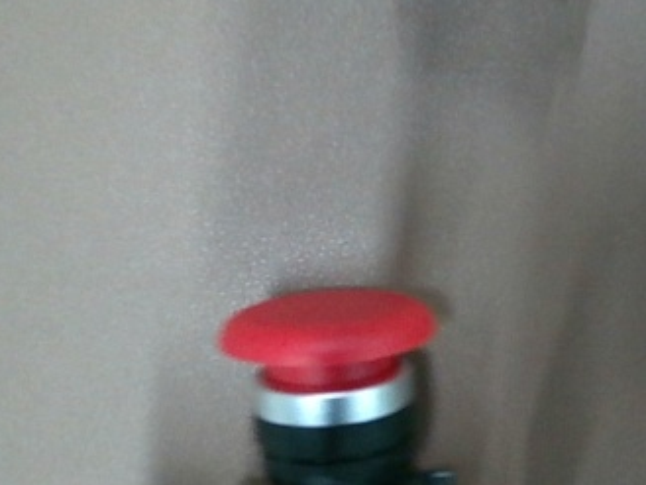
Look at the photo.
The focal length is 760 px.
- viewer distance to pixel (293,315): 5.4 in
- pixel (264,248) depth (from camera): 6.3 in
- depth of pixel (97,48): 6.4 in
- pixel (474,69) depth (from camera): 6.0 in
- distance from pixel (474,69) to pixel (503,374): 2.5 in
